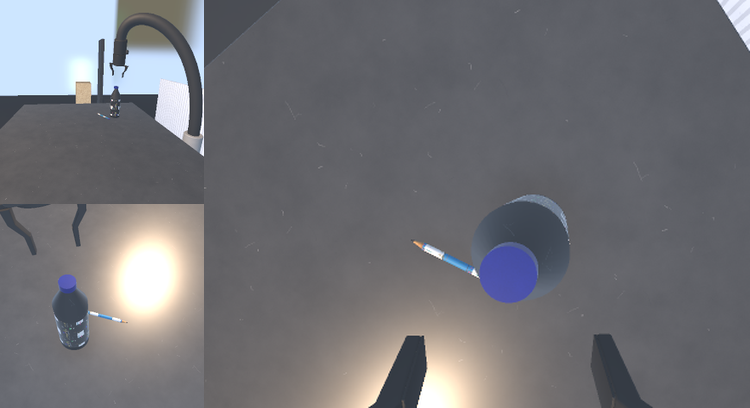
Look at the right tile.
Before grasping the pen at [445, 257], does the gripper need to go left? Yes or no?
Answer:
Yes.
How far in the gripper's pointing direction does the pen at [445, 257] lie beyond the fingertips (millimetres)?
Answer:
Roughly 261 millimetres.
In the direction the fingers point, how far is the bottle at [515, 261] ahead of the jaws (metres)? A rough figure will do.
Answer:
Roughly 0.07 metres.
